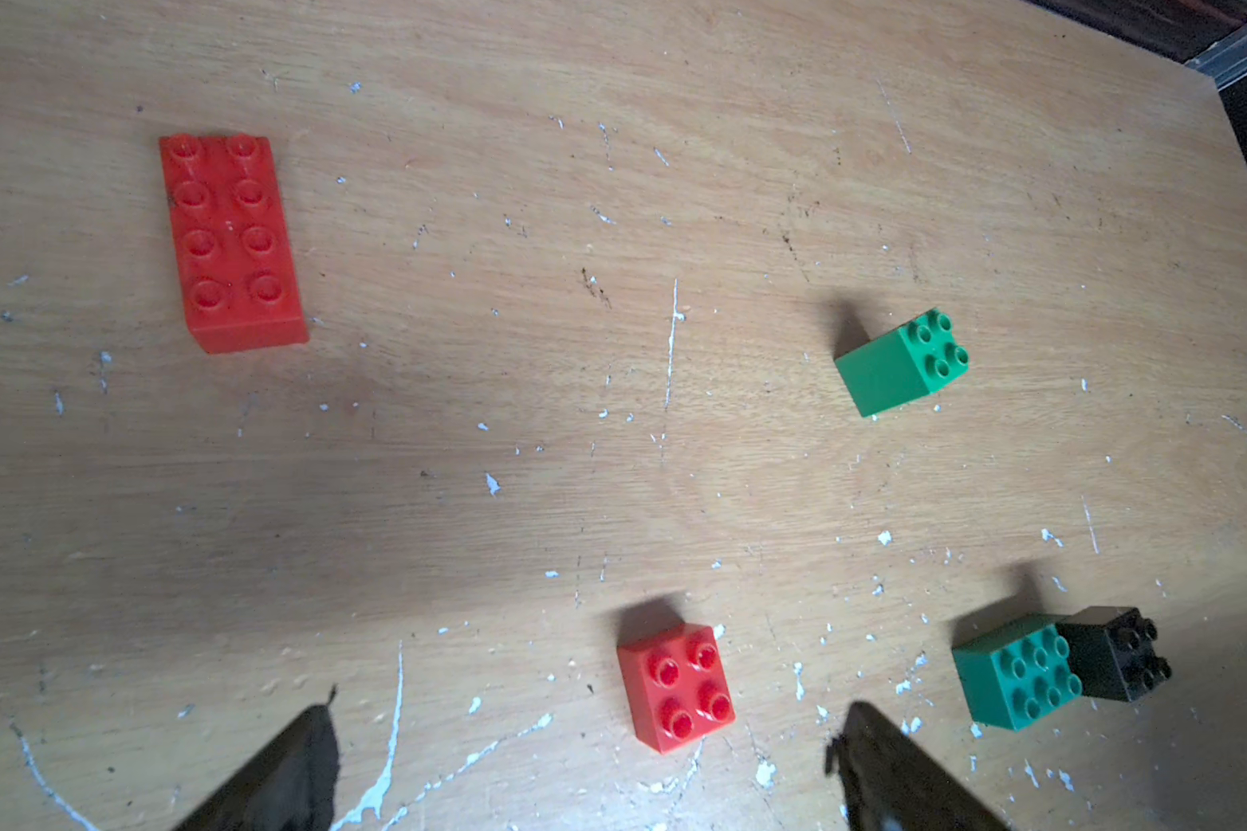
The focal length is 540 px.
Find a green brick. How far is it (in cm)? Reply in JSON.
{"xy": [911, 362], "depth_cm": 24.4}
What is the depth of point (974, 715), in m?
0.253
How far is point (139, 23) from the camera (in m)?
0.197
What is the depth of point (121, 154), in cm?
18.5
